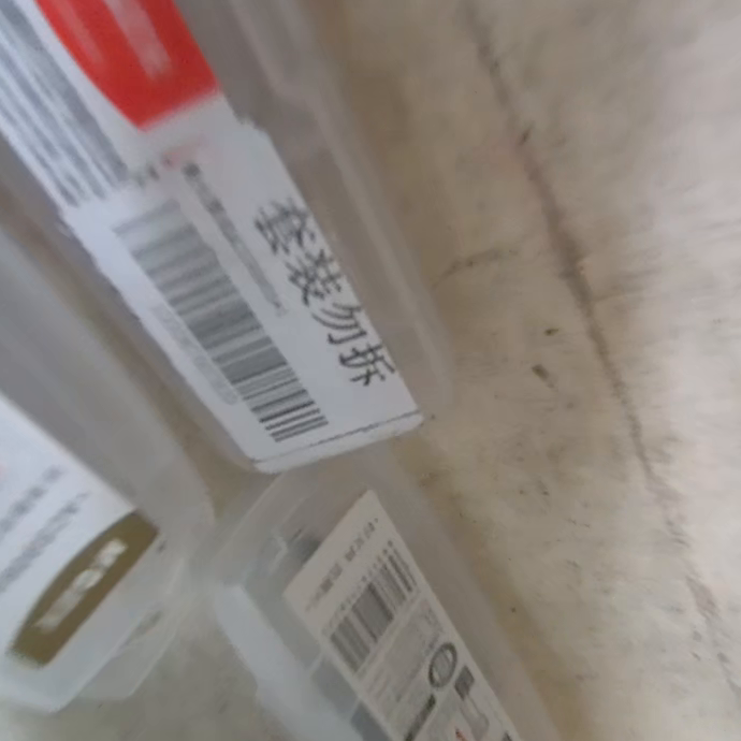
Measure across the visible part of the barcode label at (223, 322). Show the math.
True span: about 3.5 cm
Edge pixels: (143, 214), (306, 433)
Span in pixels = sqrt((306 - 143)^2 + (433 - 214)^2) = 273 px
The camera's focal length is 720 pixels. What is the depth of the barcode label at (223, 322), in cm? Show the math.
Distance = focal length * true span / span in pixels = 720 * 3.5 / 273 = 9.2 cm
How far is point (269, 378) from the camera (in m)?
0.100
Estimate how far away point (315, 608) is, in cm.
12.0
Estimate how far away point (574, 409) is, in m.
0.120
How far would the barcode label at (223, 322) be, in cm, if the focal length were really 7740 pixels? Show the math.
Distance = focal length * true span / span in pixels = 7740 * 3.5 / 273 = 99.2 cm
